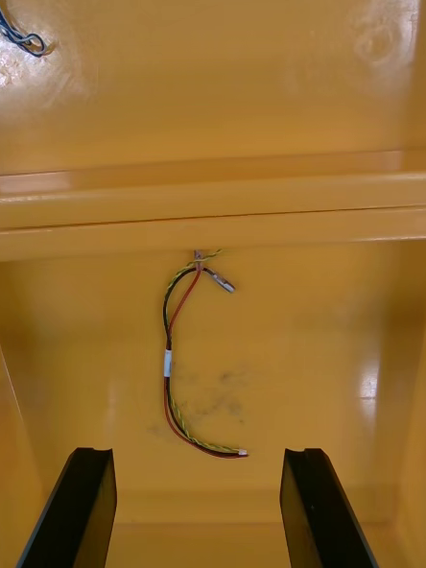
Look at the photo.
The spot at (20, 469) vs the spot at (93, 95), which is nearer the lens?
the spot at (93, 95)

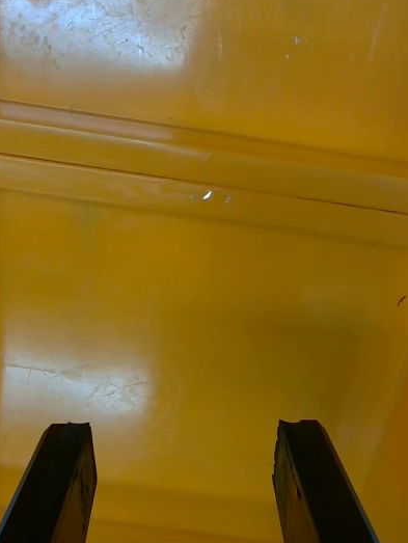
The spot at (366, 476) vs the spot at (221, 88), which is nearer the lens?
the spot at (221, 88)

